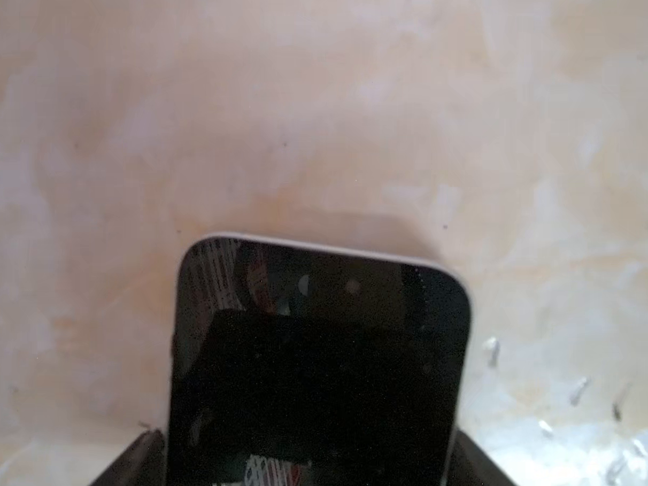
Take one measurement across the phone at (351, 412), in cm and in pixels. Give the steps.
True size ≈ 7.1 cm
Edge pixels: (170, 401), (454, 419)
Apparent size = √((454 − 170)² + (419 − 401)²) = 285 px
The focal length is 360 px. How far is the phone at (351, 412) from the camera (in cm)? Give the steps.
Distance = focal length × true size / apparent size = 360 × 7.1 / 285 = 9.0 cm
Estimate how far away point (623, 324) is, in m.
0.090
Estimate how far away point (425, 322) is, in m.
0.086
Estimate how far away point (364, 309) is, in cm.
8.6
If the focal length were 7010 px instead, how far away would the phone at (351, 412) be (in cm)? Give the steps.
Distance = focal length × true size / apparent size = 7010 × 7.1 / 285 = 174.6 cm
